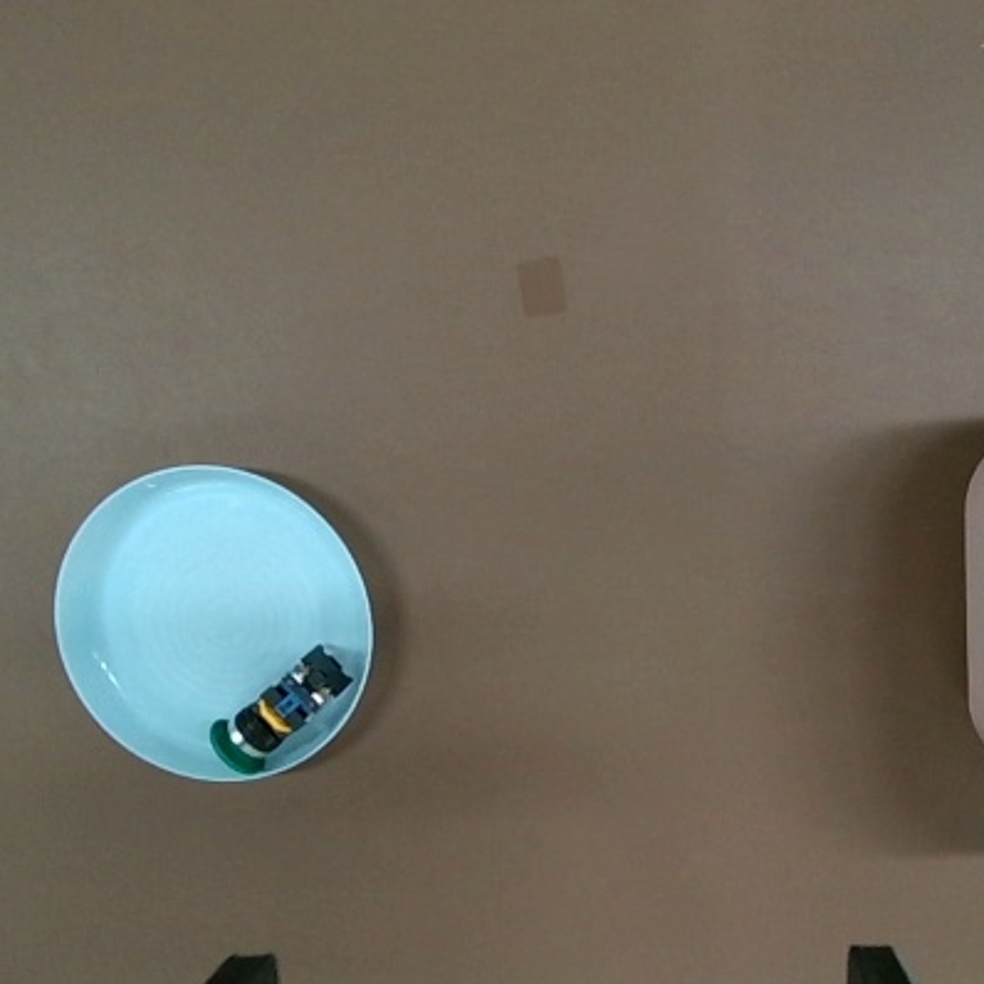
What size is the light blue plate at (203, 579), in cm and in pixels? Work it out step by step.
Actual span: about 18.9 cm
Edges: (55, 624), (372, 624)
Apparent span = 372 - 55 = 317 px
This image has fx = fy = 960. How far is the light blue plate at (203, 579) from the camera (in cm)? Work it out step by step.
Depth = focal length * actual span / apparent span = 960 * 18.9 / 317 = 57.2 cm
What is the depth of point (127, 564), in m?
0.564
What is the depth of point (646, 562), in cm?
55.3
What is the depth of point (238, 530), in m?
0.557
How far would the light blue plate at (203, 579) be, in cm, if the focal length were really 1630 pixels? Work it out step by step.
Depth = focal length * actual span / apparent span = 1630 * 18.9 / 317 = 97.2 cm
